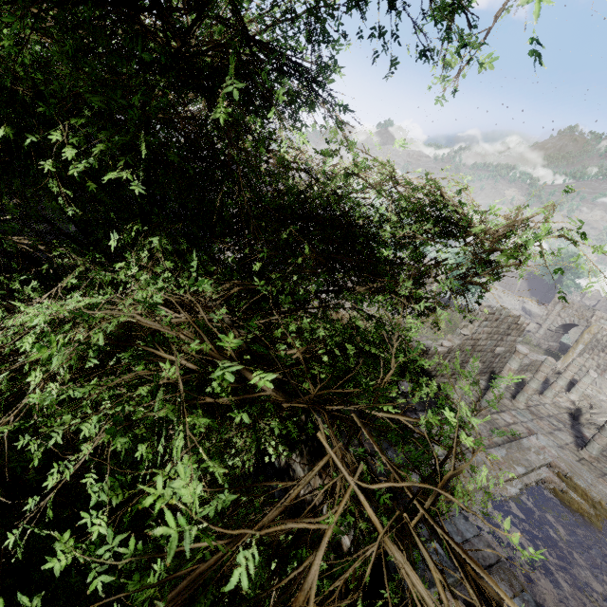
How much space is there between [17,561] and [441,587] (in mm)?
4665

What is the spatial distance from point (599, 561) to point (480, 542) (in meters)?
5.27

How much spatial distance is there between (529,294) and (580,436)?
6964 cm

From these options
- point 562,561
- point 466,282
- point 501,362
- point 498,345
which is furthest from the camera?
point 501,362

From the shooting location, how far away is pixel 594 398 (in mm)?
21656

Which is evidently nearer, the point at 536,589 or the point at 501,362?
the point at 536,589

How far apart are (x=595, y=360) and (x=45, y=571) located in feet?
110

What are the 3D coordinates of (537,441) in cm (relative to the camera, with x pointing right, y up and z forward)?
(1122, -662, 1456)

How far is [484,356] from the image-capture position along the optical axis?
60.9 ft

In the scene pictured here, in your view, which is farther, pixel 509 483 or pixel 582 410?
pixel 582 410

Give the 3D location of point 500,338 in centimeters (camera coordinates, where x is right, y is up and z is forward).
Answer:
(1187, -209, 1831)

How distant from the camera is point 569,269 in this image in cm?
6009

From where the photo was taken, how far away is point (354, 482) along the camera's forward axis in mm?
1106

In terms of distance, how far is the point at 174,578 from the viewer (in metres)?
0.90

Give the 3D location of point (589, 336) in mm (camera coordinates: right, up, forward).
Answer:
(22524, -2577, 23906)

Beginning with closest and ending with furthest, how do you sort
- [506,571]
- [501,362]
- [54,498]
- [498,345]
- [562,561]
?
[54,498]
[506,571]
[562,561]
[498,345]
[501,362]

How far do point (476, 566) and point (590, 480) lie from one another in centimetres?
1814

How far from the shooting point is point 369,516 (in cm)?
105

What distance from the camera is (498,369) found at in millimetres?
20281

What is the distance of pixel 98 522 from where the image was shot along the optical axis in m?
1.54

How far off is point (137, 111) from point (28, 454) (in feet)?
10.2

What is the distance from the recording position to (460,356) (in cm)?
1747

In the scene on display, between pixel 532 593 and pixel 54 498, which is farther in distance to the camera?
pixel 532 593
